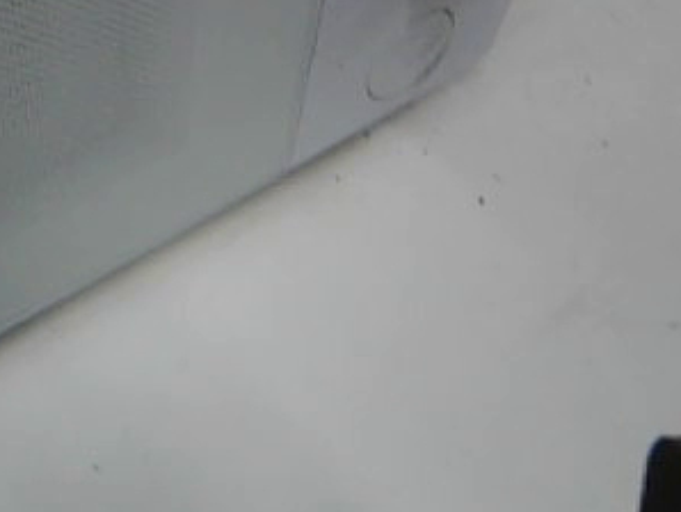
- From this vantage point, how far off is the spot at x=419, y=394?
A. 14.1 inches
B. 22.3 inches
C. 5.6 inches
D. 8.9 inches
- A
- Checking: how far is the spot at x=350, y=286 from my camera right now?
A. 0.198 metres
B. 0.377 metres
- B
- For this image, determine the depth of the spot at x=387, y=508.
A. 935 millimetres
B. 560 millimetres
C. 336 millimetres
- C
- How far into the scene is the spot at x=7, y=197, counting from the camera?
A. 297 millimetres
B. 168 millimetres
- A
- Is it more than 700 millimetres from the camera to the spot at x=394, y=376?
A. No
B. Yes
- A
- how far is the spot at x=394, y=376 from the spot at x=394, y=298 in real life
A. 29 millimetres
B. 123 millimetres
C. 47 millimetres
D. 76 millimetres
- A
